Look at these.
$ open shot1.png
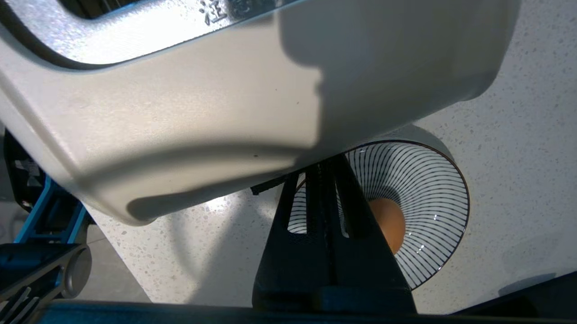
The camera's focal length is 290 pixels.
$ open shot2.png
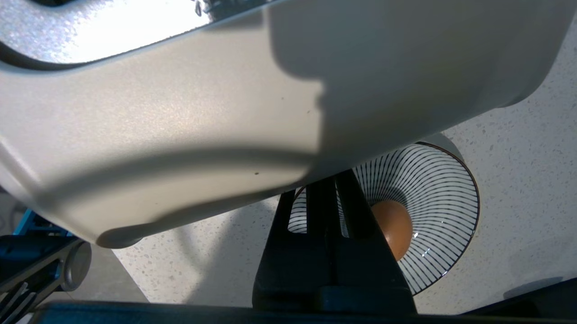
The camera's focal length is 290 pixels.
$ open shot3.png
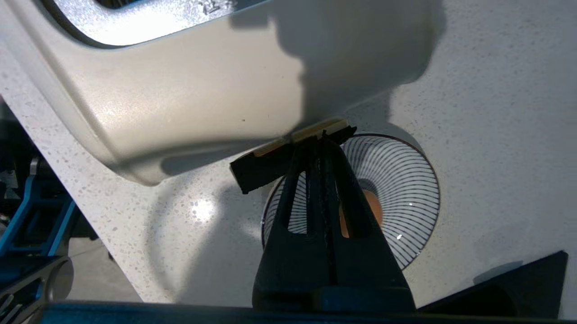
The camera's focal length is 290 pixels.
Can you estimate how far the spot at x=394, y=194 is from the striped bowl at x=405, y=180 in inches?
That's roughly 0.8 inches.
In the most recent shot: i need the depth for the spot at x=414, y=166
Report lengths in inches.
Approximately 11.0 inches.
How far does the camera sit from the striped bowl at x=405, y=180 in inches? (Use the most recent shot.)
Estimated at 11.5 inches.
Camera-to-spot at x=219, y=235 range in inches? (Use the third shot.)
Its depth is about 11.3 inches.
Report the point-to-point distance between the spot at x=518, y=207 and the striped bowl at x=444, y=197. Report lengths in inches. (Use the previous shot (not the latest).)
It's about 4.1 inches.
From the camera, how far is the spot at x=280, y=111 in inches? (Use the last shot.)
It's roughly 3.6 inches from the lens.
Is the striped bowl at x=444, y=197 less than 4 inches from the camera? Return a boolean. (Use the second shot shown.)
false
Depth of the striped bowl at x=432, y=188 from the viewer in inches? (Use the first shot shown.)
Estimated at 10.6 inches.
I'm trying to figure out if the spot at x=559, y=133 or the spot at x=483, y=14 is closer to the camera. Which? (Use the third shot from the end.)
The spot at x=483, y=14 is the nearer one.
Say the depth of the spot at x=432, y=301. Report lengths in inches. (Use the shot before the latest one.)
It's roughly 13.4 inches from the lens.
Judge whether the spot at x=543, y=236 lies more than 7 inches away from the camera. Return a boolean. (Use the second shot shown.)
true
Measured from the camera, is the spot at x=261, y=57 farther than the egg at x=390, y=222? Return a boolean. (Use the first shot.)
false
